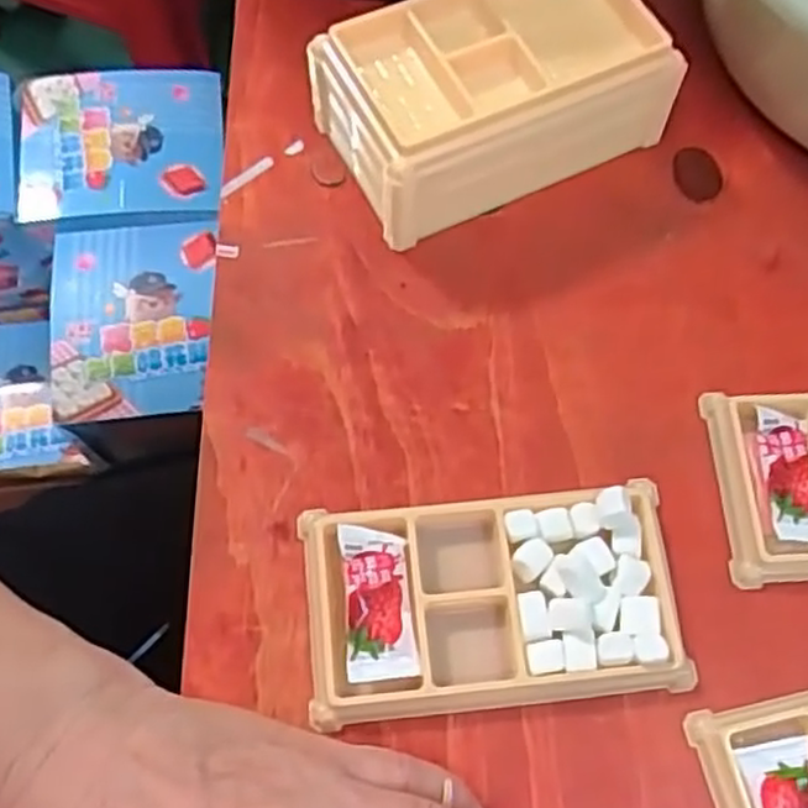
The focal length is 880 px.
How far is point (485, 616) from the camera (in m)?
0.317
